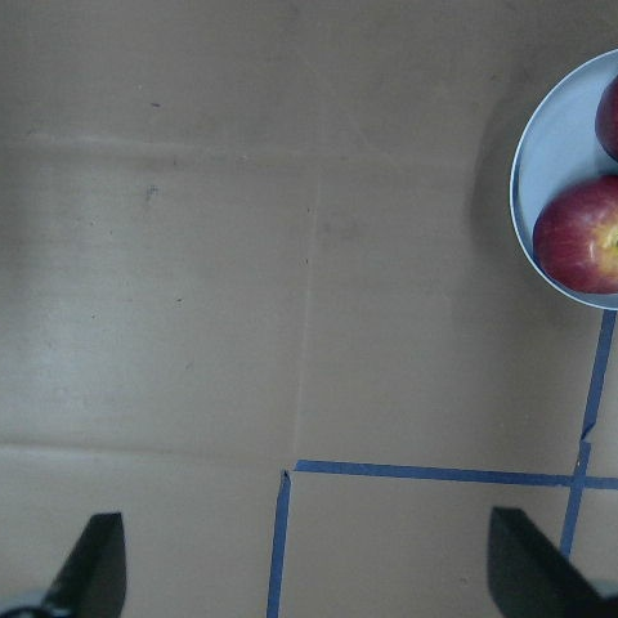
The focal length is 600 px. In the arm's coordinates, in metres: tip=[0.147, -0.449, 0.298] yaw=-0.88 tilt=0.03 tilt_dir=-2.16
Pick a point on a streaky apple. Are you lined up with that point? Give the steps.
Streaky apple: pixel (600, 234)
Where the gripper would land: (274, 335)
Gap right in the picture ≈ 0.206 m
Gap up in the picture ≈ 0.071 m
Picture right, in the arm's axes = (cos(yaw), sin(yaw)) = (cos(-0.88), sin(-0.88)) = (0.637, -0.771)
Picture up, in the arm's axes = (-sin(yaw), cos(yaw)) = (0.771, 0.637)
Move = gap right × picture right + gap up × picture up = 0.206 × (0.637, -0.771) + 0.071 × (0.771, 0.637) = (0.186, -0.114) m
New position = tip + move = (0.147, -0.449) + (0.186, -0.114) = (0.333, -0.563) m
Length of the move = √(0.186² + (-0.114)²) = 0.218 m
Lined up (within 0.02 m)? 0.218 ≥ 0.02, so no
